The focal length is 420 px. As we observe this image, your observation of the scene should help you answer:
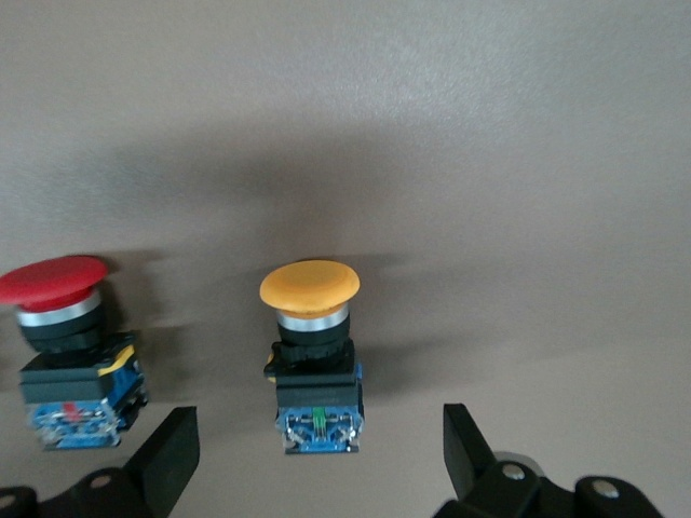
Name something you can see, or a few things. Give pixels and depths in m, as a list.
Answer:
- red button [65, 335]: 0.165 m
- yellow button [312, 345]: 0.166 m

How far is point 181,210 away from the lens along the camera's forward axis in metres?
0.176

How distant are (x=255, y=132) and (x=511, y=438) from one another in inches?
7.51

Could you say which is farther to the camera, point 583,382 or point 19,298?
point 583,382

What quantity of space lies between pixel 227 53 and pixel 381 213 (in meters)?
0.086

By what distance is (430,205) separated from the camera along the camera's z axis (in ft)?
0.576

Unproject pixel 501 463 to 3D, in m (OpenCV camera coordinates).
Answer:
(0.040, 0.053, 0.108)

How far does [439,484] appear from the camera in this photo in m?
0.219

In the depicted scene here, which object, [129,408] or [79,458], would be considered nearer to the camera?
[129,408]

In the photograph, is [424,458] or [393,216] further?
[424,458]

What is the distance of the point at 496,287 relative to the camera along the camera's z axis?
18.6 cm

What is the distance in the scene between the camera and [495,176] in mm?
172

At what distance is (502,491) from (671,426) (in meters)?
0.171

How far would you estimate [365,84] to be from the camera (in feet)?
0.529

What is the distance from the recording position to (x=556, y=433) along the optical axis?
0.687 feet

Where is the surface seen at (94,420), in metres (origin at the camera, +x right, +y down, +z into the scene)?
(-0.107, 0.067, 0.174)

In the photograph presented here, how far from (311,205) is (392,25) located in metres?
0.075

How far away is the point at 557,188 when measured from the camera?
0.568 ft
